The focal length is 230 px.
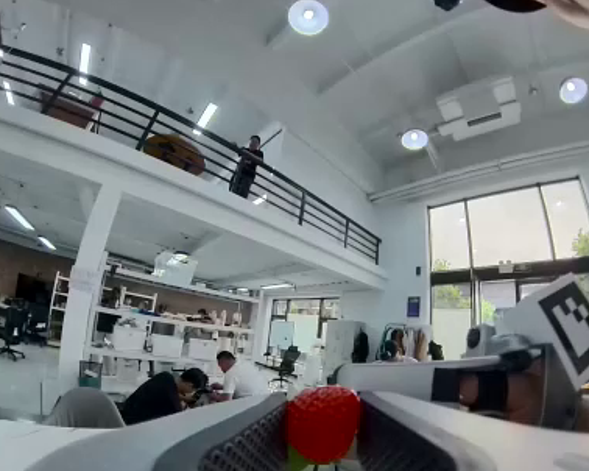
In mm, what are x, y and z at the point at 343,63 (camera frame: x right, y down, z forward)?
(825, -3297, 4043)

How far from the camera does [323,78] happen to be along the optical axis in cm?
442.9

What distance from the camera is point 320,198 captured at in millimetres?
4430

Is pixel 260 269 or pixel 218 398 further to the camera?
pixel 260 269

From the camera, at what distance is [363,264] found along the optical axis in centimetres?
459.5

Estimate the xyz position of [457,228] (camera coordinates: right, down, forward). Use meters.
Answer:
(3.625, -0.281, 4.596)

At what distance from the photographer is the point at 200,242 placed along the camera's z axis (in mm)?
4046

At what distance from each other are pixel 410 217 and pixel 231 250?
4160 millimetres

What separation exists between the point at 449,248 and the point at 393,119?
3104 millimetres

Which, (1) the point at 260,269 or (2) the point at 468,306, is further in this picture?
(1) the point at 260,269

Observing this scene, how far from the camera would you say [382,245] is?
5.572 metres

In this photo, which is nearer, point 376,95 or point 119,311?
point 119,311

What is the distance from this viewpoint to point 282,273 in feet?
17.339

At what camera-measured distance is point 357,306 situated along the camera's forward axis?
5.340 metres

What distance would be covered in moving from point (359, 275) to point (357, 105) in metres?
3.568

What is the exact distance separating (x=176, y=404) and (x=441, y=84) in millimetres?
6089

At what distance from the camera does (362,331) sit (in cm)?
491.3
